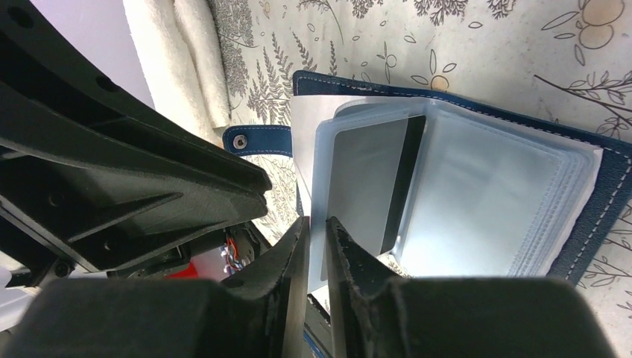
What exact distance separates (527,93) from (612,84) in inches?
0.97

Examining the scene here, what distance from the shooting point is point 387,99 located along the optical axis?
0.482ft

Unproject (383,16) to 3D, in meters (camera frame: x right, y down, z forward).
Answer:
(0.033, -0.086, 0.165)

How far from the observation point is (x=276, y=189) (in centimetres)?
32.1

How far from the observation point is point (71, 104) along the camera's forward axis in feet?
0.408

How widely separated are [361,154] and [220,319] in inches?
4.42

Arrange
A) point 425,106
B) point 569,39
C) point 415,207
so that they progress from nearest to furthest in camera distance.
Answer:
point 569,39
point 425,106
point 415,207

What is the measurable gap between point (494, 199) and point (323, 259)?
8.2 cm

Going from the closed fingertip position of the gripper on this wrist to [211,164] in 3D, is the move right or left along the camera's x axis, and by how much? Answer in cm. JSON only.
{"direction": "left", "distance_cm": 4.7}

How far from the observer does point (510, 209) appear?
136 millimetres

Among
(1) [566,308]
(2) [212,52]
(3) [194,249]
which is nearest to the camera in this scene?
(1) [566,308]

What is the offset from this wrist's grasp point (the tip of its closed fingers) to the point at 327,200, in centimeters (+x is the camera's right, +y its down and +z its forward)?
(0.4, -1.1, -1.0)

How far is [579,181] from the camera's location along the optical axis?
0.375 ft

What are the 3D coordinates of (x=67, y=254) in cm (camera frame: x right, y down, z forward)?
(-10.4, 3.0, 13.2)

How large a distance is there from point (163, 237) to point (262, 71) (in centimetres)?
18.2

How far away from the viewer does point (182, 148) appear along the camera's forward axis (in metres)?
0.140

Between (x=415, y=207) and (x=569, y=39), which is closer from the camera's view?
(x=569, y=39)

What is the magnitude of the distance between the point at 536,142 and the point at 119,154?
156mm

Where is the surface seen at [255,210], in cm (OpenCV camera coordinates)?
(-2.8, 1.2, 14.1)

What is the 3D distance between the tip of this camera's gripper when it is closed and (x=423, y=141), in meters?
0.068

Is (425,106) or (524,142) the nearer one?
(524,142)

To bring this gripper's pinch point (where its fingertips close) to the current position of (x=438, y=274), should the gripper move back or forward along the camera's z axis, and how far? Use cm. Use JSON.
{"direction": "forward", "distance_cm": 2.8}

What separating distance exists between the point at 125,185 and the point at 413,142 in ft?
0.428

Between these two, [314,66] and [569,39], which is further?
[314,66]

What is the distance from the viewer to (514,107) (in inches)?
5.03

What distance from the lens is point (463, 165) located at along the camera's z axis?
14.8cm

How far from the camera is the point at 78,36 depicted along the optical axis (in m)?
0.496
